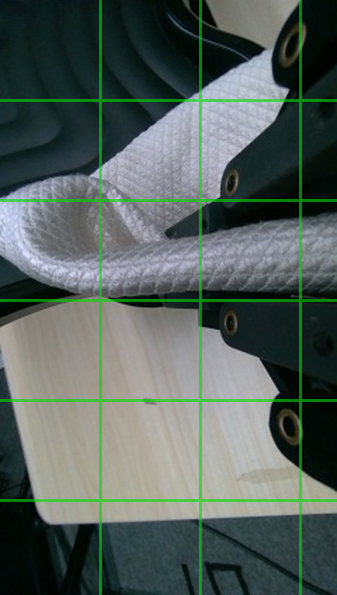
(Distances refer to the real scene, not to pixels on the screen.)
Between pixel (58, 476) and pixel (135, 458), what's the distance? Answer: In the real scene, pixel (58, 476) and pixel (135, 458) are separated by 12.5 cm, point to point.
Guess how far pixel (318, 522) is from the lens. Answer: As far as I can tell, pixel (318, 522) is 78.3 cm from the camera.
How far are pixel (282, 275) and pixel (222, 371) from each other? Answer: As the crow flies, pixel (282, 275) to pixel (222, 371) is 20.9 cm.
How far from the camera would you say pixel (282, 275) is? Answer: The camera is separated from pixel (282, 275) by 6.7 cm.
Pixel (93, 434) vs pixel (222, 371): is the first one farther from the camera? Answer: Yep.
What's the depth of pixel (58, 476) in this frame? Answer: The estimated depth of pixel (58, 476) from the camera is 36.5 cm.
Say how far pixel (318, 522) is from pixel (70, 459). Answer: Going straight from pixel (318, 522) to pixel (70, 459) covers 76.9 cm.
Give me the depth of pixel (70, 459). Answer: Pixel (70, 459) sits 35.4 cm from the camera.
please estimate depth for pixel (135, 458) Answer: From the viewpoint of this photo, pixel (135, 458) is 30.9 cm away.
